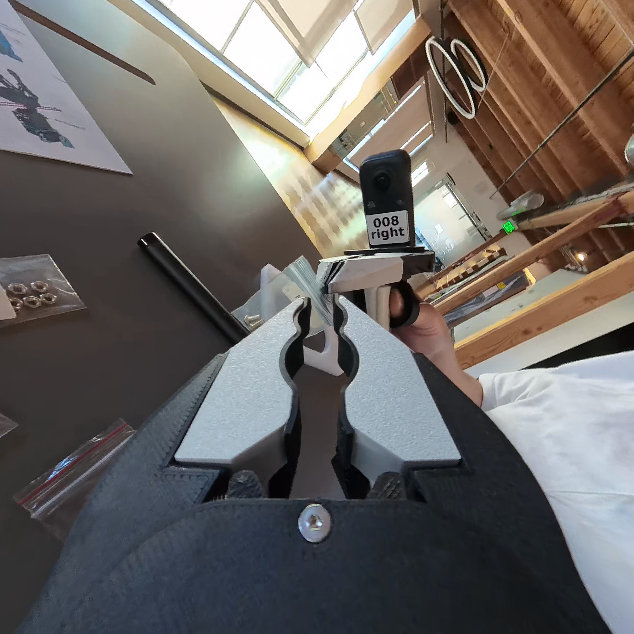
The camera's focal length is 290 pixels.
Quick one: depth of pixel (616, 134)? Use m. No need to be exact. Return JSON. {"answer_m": 3.2}
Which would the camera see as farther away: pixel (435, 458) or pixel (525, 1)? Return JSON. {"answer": "pixel (525, 1)"}
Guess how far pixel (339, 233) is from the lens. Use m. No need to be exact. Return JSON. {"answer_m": 4.7}
